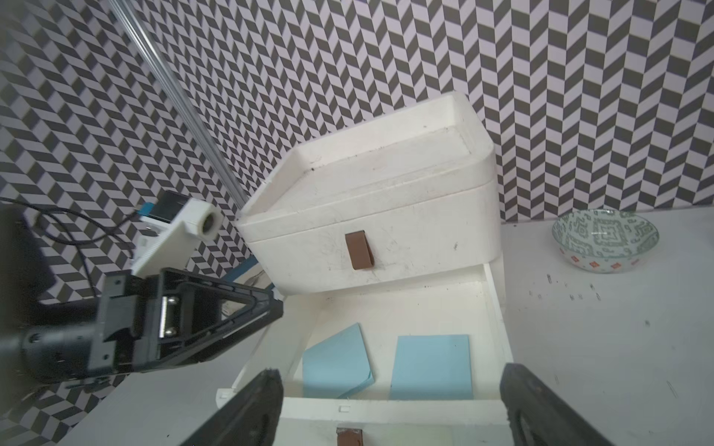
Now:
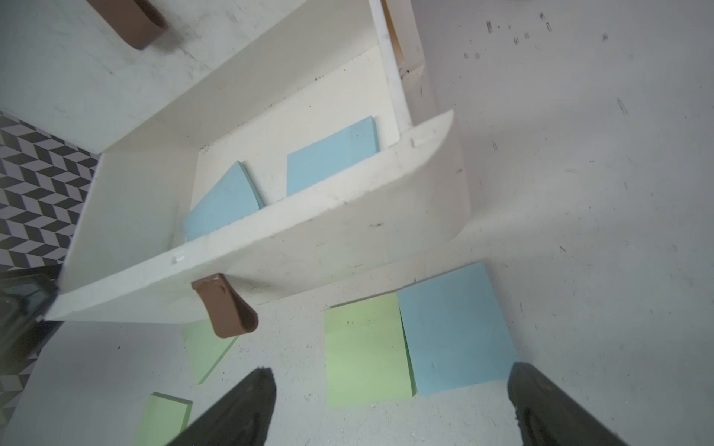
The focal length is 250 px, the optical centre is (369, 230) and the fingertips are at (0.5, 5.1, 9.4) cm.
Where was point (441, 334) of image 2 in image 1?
out of view
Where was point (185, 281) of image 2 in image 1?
[336, 425]
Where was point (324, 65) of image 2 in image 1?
[433, 281]
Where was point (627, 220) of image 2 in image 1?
out of view
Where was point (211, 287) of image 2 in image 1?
[350, 437]
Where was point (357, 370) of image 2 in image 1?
out of view
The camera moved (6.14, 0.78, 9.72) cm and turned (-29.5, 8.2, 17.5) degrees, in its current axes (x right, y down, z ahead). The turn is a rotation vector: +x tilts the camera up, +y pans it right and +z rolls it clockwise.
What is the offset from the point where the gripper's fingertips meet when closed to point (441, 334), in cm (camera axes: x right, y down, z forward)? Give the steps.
Same point in image 1: out of view, so can't triangulate
Estimated depth: about 19.3 cm
Right of the camera: about 5.5 cm
Down from the camera: about 7.5 cm
From the fingertips = (right, down, depth) - fingertips = (5.5, 7.5, 19.3) - (0.5, 5.1, 9.4) = (5.0, 2.4, 9.9) cm
Between the fingers? no
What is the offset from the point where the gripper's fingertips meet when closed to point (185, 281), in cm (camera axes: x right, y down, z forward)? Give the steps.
Same point in image 1: (336, 425)
Lens distortion: small
Without the rotation = (336, 425) rotated by (29.5, -8.2, -17.5) degrees = (341, 275)
Disparity in x = 341 - 185 = 156 px
Pixels from centre = 341 - 369 = -28 px
Depth = (focal length * move right - pixels from centre * move ahead) / disparity = (250 * 6.14 - (-28) * 9.72) / 156 = (1535 - (-272.16)) / 156 = 1807.16 / 156 = 11.6 cm
Right of the camera: about -8.6 cm
Down from the camera: about 2.2 cm
From the fingertips = (right, down, depth) - fingertips = (-8.6, 2.2, 11.6) - (0.5, 5.1, 9.4) = (-9.1, -2.9, 2.2) cm
Between the fingers? no
